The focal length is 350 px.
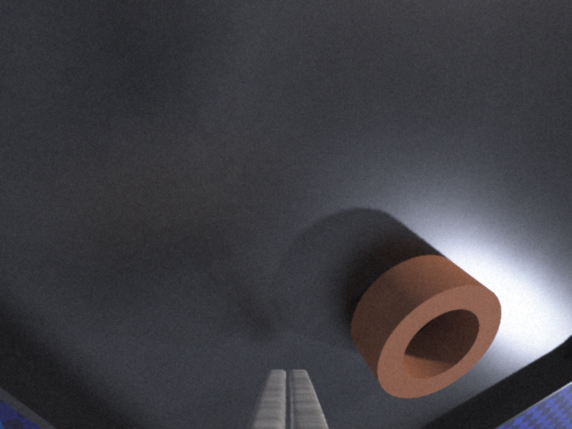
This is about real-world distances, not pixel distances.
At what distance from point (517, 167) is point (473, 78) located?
0.138 feet

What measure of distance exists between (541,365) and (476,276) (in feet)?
0.338

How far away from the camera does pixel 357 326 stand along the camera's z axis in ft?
0.419

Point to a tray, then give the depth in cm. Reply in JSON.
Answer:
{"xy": [274, 201], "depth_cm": 10.0}

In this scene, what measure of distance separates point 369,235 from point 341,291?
2.3 cm

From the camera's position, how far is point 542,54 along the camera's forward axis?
107 mm

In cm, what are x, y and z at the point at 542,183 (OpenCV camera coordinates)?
(9.8, -1.2, 13.2)

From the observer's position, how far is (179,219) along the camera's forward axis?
0.093m

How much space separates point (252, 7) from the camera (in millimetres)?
77

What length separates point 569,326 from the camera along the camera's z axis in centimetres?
18.7

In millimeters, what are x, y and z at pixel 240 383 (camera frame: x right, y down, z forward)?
(-17, 62, 127)

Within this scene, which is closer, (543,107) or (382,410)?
(543,107)

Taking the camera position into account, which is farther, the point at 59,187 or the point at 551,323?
the point at 551,323

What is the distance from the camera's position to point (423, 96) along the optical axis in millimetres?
100

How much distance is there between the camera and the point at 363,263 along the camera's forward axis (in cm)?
12.0

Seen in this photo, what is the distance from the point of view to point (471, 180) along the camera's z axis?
0.120 m

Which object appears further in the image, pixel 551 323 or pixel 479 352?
pixel 551 323
